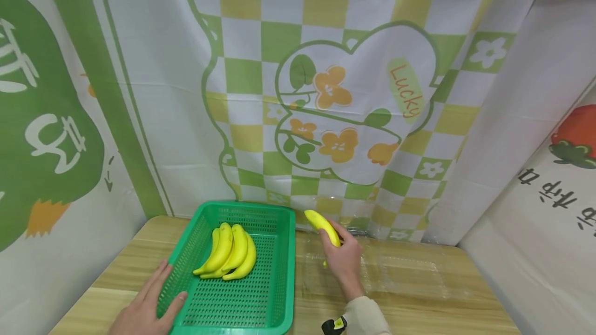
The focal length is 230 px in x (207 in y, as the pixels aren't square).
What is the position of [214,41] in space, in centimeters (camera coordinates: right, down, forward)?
(-16.3, -25.0, 41.0)

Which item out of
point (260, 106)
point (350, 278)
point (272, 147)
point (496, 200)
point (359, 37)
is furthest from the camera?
point (496, 200)

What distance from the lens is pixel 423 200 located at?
0.63 metres

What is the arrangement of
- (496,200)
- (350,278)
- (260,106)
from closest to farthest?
(350,278), (260,106), (496,200)

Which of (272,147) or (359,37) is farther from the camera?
(272,147)

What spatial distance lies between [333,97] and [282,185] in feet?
0.93

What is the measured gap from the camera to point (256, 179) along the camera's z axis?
603 mm

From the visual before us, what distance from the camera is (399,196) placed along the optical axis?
2.121 feet

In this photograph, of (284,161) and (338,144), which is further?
(284,161)

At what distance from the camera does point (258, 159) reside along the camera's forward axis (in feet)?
1.81

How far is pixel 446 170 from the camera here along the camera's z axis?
0.57 metres

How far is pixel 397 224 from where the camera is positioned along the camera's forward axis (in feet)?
2.27

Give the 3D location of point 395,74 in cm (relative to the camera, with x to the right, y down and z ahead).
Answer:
(17.0, -19.2, 42.9)

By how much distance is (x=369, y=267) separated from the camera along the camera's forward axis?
635 millimetres

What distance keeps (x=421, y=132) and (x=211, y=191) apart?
0.68 m

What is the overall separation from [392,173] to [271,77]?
0.41 meters

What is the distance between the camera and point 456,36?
0.39 meters

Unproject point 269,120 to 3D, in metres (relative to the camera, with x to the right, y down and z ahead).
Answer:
(-0.080, -0.115, 0.507)

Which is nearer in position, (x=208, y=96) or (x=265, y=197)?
(x=208, y=96)

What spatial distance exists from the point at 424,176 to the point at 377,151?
0.17 m

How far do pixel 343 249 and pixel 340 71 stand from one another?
38.5 centimetres

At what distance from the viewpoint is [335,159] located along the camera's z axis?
53.8 centimetres

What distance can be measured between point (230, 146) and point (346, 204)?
34.6 centimetres
